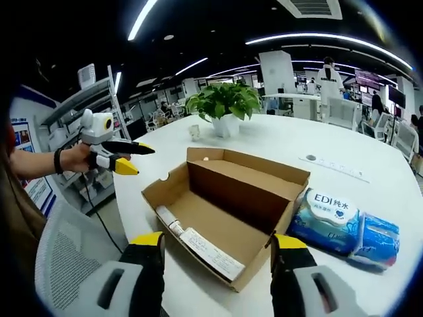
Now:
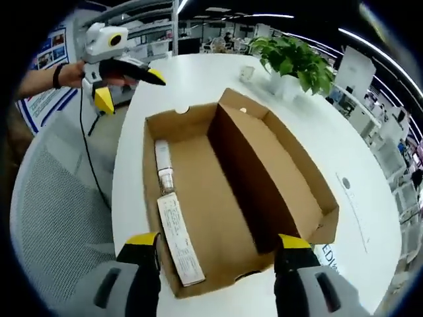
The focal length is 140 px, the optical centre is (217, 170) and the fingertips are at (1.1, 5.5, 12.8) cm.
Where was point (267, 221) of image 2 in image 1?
[264, 217]
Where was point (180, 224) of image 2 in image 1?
[204, 242]
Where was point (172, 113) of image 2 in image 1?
[159, 182]
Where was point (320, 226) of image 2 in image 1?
[302, 190]
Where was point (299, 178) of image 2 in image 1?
[271, 178]
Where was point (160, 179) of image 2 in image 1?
[173, 231]
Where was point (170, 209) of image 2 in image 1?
[192, 236]
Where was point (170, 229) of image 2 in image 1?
[199, 248]
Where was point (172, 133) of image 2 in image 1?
[165, 197]
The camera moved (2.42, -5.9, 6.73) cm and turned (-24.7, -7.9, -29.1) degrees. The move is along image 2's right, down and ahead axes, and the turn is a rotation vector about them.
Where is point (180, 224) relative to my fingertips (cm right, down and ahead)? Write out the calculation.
Match in image 1: (204, 242)
Lens distortion: small
Without the rotation = (204, 242) rotated by (24.7, 7.9, 29.1) degrees = (208, 169)
Disparity in y = 169 − 224 = -55 px
Pixels from centre = 169 − 170 = -1 px
Depth = (focal length × move down − pixels from centre × move ahead) ÷ disparity = (140 × (-5.9) − (-1) × 6.73) ÷ (-55) = (-826 − (-6.73)) ÷ (-55) = -819.27 ÷ (-55) = 14.9 cm
Right of the camera ≈ -4.3 cm
Down from the camera ≈ 6.2 cm
Offset = (right, down, depth) − fingertips = (-4.3, 6.2, 14.9) − (1.1, 5.5, 12.8) = (-5.4, 0.7, 2.1) cm
Would the fingertips close on that exact spot? no
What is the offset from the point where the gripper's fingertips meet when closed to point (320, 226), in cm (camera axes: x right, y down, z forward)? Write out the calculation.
Match in image 1: (302, 190)
Lens distortion: too large to triangulate
Depth by eye ≈ 16.8 cm
Right of the camera ≈ 16.7 cm
Down from the camera ≈ 9.1 cm
Offset = (right, down, depth) − fingertips = (16.7, 9.1, 16.8) − (1.1, 5.5, 12.8) = (15.6, 3.6, 4.0) cm
Would the fingertips close on that exact spot? no
